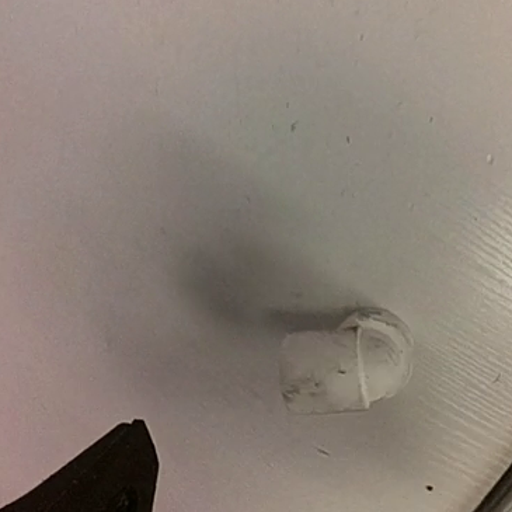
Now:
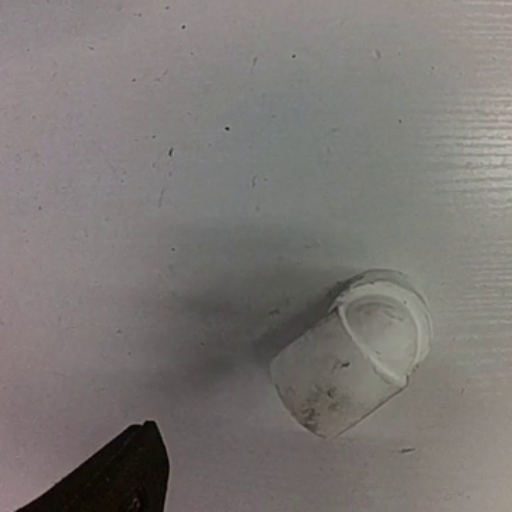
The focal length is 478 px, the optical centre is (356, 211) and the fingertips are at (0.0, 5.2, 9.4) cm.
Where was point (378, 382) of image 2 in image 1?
[354, 396]
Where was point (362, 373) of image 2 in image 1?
[348, 384]
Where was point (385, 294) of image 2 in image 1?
[392, 339]
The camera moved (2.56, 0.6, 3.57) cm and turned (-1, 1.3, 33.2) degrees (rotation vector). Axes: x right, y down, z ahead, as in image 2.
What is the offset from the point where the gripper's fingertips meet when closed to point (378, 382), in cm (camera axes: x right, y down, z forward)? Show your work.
Same point in image 1: (354, 396)
Lens distortion: too large to triangulate
Depth ≈ 13.1 cm
Right of the camera ≈ 0.6 cm
Down from the camera ≈ 4.9 cm
Offset = (right, down, depth) - fingertips = (0.6, 4.9, 13.1) - (0.0, 5.2, 9.4) = (0.6, -0.3, 3.7) cm
Between the fingers? no
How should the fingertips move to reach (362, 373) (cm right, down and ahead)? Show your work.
Same point in image 1: (348, 384)
Lens distortion: small
Corrected for the turn = (348, 384) rotated by (1, -1.3, -33.2) degrees = (431, 354)
Disparity in x = 431 - 362 = 69 px
Pixels from centre = 431 - 356 = 75 px
Depth = (focal length * move right - pixels from centre * move ahead) / disparity = (478 * 2.56 - 75 * 3.57) / 69 = (1223.68 - 267.75) / 69 = 955.93 / 69 = 13.9 cm
Right of the camera ≈ 0.2 cm
Down from the camera ≈ 4.9 cm
Offset = (right, down, depth) - fingertips = (0.2, 4.9, 13.9) - (0.0, 5.2, 9.4) = (0.2, -0.3, 4.5) cm
Between the fingers? no
